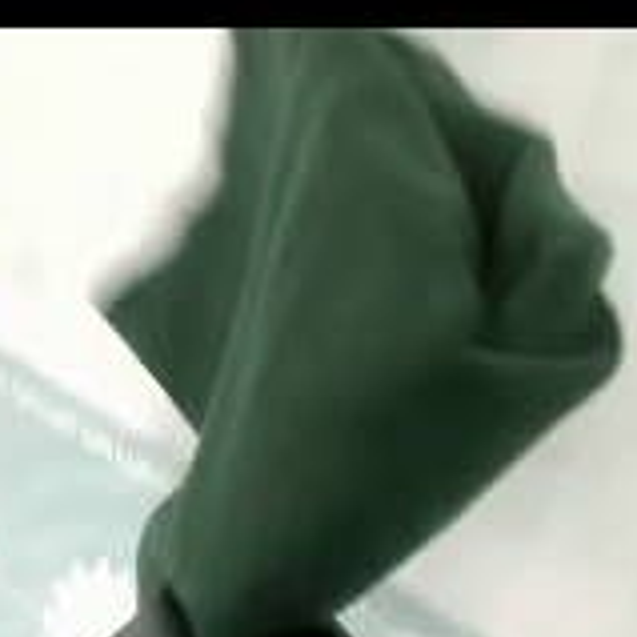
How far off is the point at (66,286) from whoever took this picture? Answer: That's 51 centimetres.
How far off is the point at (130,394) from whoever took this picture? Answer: That's 48 centimetres.
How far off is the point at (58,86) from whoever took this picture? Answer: That's 52 centimetres.
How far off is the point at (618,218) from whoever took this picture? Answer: That's 33 centimetres.
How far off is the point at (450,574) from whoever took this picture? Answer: That's 36 centimetres.
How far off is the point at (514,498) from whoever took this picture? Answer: That's 35 centimetres.
